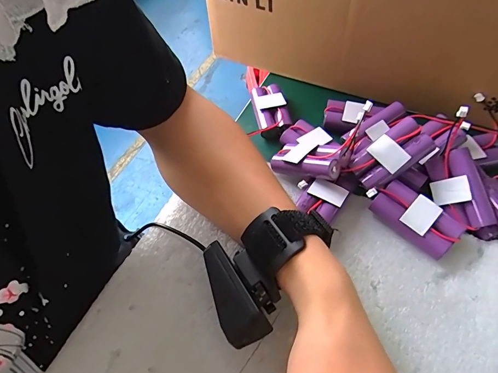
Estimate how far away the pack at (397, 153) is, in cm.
28.9
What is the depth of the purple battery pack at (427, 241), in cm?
28.0
